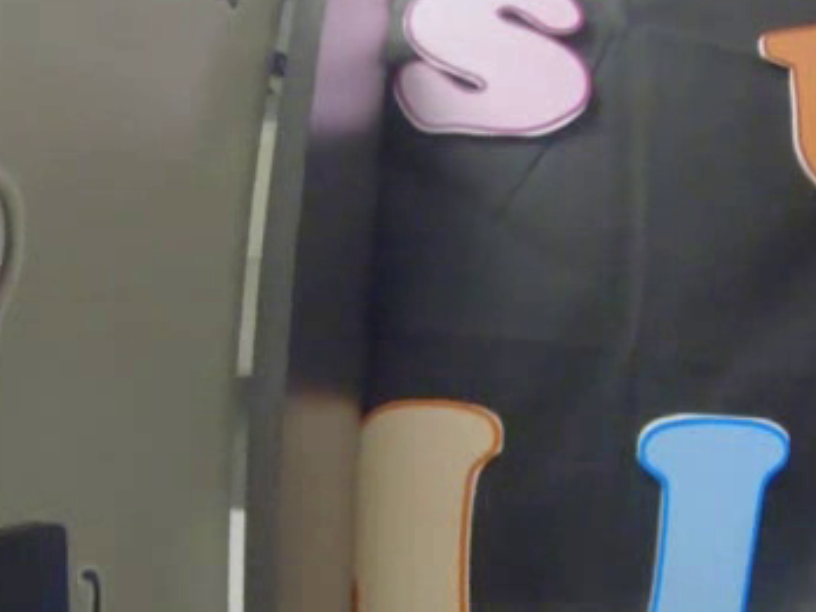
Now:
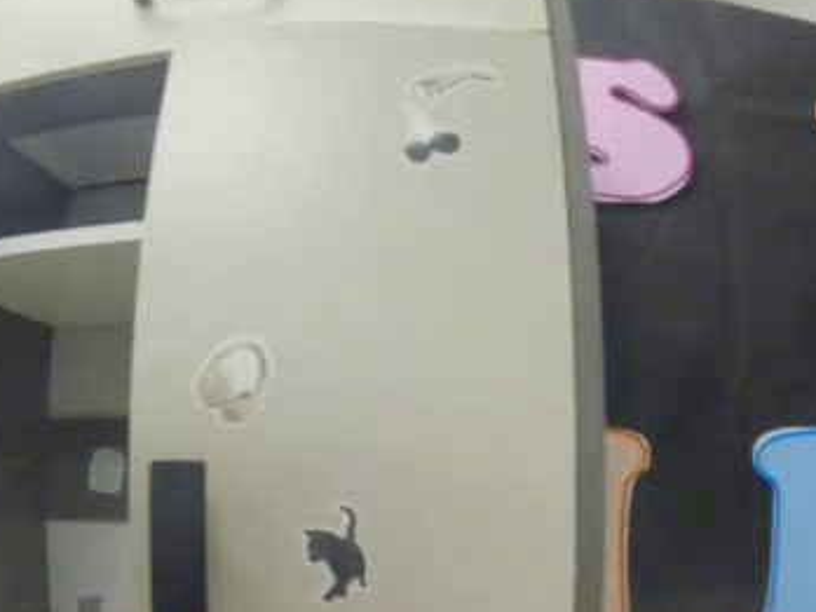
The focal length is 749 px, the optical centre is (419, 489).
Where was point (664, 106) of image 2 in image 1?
[563, 29]
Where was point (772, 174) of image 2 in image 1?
[694, 112]
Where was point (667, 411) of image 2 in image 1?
[529, 384]
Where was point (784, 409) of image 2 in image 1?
[684, 390]
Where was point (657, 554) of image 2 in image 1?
[508, 554]
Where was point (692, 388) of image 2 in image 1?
[565, 357]
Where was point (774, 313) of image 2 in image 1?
[680, 272]
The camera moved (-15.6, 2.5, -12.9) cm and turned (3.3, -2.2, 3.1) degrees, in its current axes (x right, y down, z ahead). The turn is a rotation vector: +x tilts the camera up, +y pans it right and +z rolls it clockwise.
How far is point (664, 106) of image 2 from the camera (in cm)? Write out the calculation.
Same point in image 1: (563, 29)
Lens distortion: too large to triangulate
Depth ≈ 78.0 cm
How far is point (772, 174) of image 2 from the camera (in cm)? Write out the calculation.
Same point in image 1: (694, 112)
Lens distortion: too large to triangulate
Depth ≈ 78.2 cm
